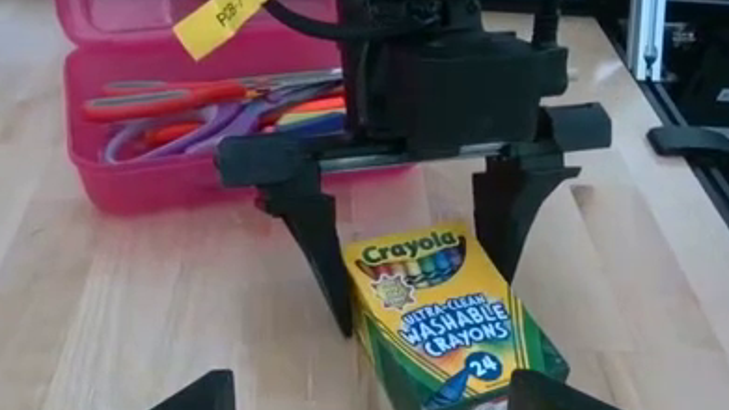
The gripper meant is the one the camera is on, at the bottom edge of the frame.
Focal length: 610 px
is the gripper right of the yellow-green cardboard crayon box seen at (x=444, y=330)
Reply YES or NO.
NO
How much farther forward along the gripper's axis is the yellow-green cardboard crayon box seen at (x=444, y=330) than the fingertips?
Looks like 15.2 cm.
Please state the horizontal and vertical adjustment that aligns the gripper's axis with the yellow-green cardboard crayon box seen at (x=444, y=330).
You'd move 4.4 cm right and 5.2 cm down.
